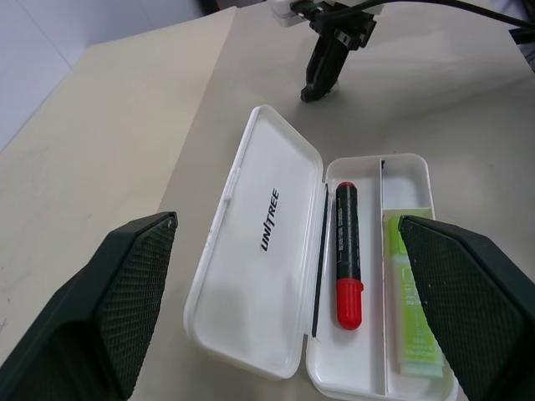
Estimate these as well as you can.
How wide must the gripper open to fit around the red marker? 16 millimetres
Say the depth of the red marker. 223 millimetres
